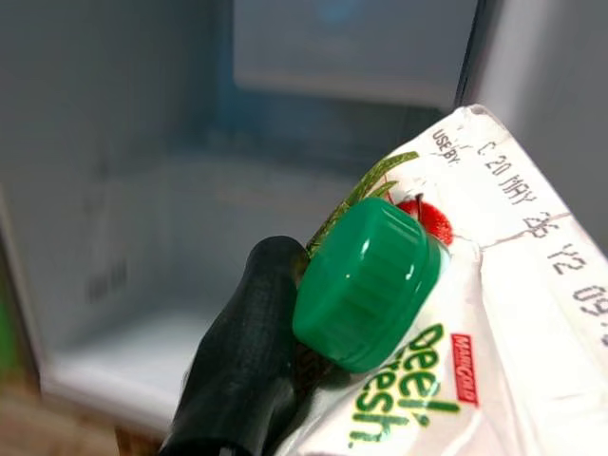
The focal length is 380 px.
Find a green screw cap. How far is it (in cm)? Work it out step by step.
Pixel: (367, 281)
Edges: (321, 355), (409, 216)
Apparent size = √((409 - 321)² + (355 - 216)²) = 165 px
True size ≈ 2.8 cm
Distance = focal length · true size / apparent size = 380 · 2.8 / 165 = 6.4 cm
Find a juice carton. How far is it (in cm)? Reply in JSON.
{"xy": [456, 313], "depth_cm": 6.1}
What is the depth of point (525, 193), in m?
0.07
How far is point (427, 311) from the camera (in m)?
0.06
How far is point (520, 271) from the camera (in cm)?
6.6
